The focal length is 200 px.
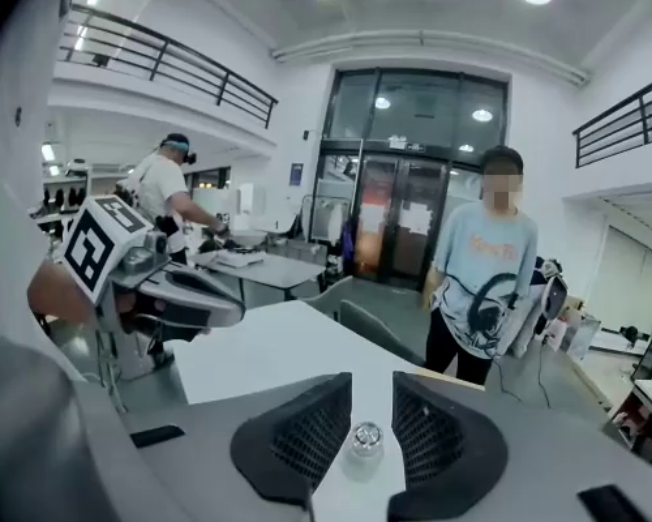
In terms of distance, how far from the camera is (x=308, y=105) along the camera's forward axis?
340.8cm

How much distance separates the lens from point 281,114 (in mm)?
3675

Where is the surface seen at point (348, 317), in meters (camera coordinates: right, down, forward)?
(0.099, 0.257, 0.865)

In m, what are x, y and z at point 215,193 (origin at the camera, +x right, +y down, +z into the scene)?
(-2.419, -1.466, 4.142)

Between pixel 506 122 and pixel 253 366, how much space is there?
408.9cm

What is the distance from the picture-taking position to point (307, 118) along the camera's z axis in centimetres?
345.4

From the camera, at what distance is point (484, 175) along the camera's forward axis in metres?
0.605

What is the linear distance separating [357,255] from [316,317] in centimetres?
290.9

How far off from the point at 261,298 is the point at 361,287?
1750mm

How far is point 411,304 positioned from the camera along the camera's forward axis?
2.832 meters

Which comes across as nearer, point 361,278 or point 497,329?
point 497,329

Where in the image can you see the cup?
[365, 439]

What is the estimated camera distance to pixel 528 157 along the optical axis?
179.0 cm

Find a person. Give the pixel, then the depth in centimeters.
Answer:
(485,287), 61.5 centimeters

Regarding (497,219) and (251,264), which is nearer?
(497,219)

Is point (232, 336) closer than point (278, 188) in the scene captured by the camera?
Yes

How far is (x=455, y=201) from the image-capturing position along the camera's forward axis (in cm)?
279.2

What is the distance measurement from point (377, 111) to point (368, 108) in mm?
185

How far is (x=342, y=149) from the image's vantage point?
3453 millimetres
